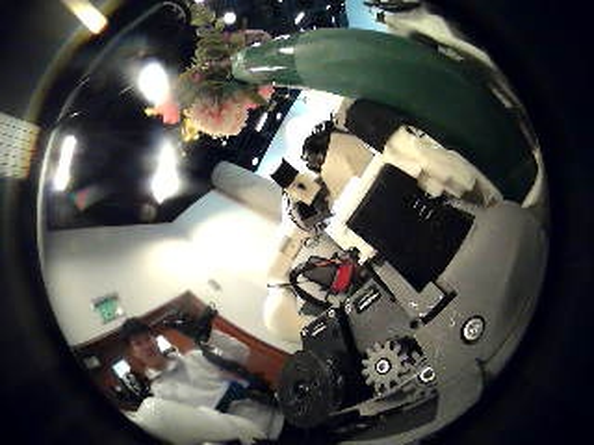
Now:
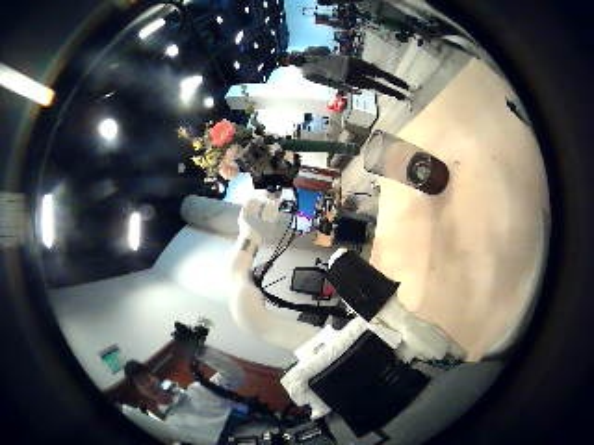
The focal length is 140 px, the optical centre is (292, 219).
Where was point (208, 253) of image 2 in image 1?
[232, 220]
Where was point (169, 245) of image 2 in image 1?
[194, 205]
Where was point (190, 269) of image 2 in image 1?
[211, 232]
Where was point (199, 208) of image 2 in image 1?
[231, 176]
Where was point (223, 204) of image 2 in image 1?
[255, 177]
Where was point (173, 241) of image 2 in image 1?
[199, 202]
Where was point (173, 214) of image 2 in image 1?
[203, 175]
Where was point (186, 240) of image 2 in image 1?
[213, 203]
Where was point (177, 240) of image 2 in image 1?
[203, 201]
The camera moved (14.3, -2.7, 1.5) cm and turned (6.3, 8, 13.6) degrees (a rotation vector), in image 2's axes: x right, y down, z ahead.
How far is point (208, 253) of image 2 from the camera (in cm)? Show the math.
Match in image 1: (232, 220)
Lens distortion: too large to triangulate
Estimated depth ≈ 227.6 cm
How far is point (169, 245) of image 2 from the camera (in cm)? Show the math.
Match in image 1: (194, 205)
Lens distortion: too large to triangulate
Estimated depth ≈ 219.2 cm
